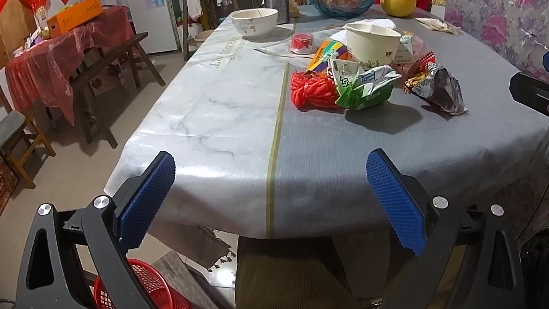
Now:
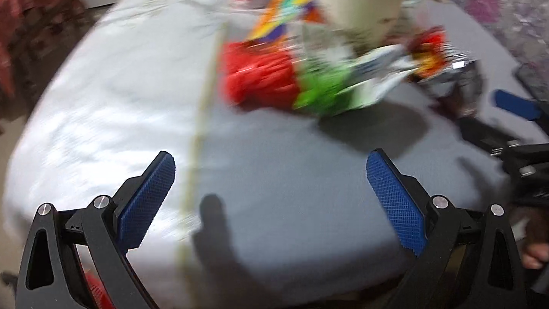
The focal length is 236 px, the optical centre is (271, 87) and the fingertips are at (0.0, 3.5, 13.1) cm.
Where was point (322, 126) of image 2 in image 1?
[350, 117]
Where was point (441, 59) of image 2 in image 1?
[426, 73]
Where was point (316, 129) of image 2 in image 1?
[347, 118]
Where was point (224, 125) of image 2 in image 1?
[292, 118]
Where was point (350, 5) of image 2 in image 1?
[364, 47]
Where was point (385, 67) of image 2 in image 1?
[379, 76]
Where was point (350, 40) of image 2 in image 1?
[367, 67]
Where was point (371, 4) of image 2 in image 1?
[377, 44]
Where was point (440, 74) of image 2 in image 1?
[422, 82]
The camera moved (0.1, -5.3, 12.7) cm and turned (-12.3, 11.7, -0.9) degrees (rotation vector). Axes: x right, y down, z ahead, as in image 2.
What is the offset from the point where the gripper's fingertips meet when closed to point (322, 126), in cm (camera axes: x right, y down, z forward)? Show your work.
In image 1: (350, 117)
Lens distortion: small
With the camera's turn undone = (350, 117) rotated by (12.3, -11.7, 0.9) degrees = (299, 67)
Shift in y = 67 - 126 = -59 px
Pixels from centre = 67 - 87 = -20 px
Depth = (focal length * move down - pixels from centre * move ahead) / shift = (236 * (-5.3) - (-20) * 12.7) / (-59) = (-1250.8 - (-254)) / (-59) = -996.8 / (-59) = 16.9 cm
Right of the camera = (x - centre x) * depth / focal length = (322 - 271) * 16.9 / 236 = 3.7 cm
Down from the camera = (y - centre y) * depth / focal length = (126 - 87) * 16.9 / 236 = 2.8 cm
From the fingertips = (right, down, depth) - fingertips = (3.7, 2.8, 16.9) - (0.0, 3.5, 13.1) = (3.7, -0.7, 3.8) cm
Would the fingertips close on that exact spot? no
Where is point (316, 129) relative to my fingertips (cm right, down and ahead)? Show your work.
In image 1: (347, 118)
Lens distortion: small
With the camera's turn undone = (347, 118) rotated by (12.3, -11.7, 0.9) degrees = (296, 67)
Shift in y = 67 - 129 = -62 px
Pixels from centre = 67 - 87 = -20 px
Depth = (focal length * move down - pixels from centre * move ahead) / shift = (236 * (-5.3) - (-20) * 12.7) / (-62) = (-1250.8 - (-254)) / (-62) = -996.8 / (-62) = 16.1 cm
Right of the camera = (x - centre x) * depth / focal length = (316 - 271) * 16.1 / 236 = 3.1 cm
Down from the camera = (y - centre y) * depth / focal length = (129 - 87) * 16.1 / 236 = 2.9 cm
From the fingertips = (right, down, depth) - fingertips = (3.1, 2.9, 16.1) - (0.0, 3.5, 13.1) = (3.1, -0.6, 3.0) cm
Would the fingertips close on that exact spot? no
